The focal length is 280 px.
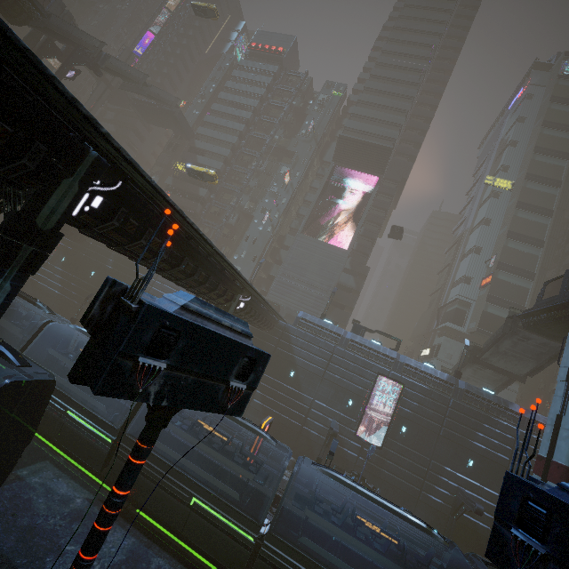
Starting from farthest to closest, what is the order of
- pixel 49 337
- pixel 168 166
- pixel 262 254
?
pixel 168 166
pixel 262 254
pixel 49 337

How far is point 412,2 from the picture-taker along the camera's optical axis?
178ft

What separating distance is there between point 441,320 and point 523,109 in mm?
45598

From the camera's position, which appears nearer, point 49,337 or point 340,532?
point 340,532

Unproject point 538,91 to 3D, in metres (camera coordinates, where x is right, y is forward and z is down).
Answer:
(51.41, 57.62, -39.17)

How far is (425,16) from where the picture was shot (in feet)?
173

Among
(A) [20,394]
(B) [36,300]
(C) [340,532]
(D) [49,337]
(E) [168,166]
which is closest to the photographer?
(A) [20,394]

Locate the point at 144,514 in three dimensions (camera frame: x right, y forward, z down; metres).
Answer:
(-7.00, 14.22, 11.49)

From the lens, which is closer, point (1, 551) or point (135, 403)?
point (1, 551)

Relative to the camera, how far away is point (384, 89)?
1948 inches

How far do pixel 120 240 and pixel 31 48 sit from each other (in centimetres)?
4530

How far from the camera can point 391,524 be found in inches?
953

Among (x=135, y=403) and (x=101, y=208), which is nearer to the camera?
(x=101, y=208)

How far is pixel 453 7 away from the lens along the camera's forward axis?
52.2 meters

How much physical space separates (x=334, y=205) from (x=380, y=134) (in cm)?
2314

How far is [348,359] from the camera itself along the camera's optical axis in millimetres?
30281

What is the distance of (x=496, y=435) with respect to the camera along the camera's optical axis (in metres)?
26.4

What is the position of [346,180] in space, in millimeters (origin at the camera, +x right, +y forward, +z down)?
(14592, 67188, -24460)

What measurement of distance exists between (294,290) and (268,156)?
27568 millimetres

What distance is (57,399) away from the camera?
15.5 m

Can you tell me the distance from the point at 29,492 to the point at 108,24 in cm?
10939

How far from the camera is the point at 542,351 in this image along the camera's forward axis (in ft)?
90.5

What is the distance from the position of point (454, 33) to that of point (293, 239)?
184 feet
